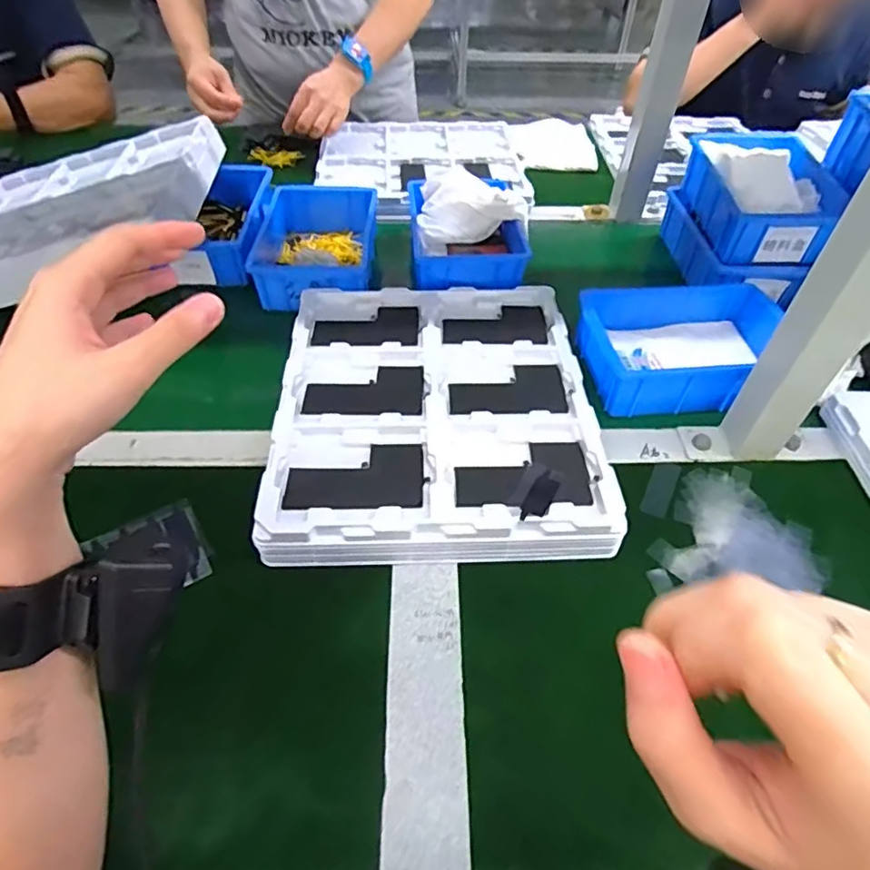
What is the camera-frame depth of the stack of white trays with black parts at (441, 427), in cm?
52.7
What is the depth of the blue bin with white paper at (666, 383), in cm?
56.7
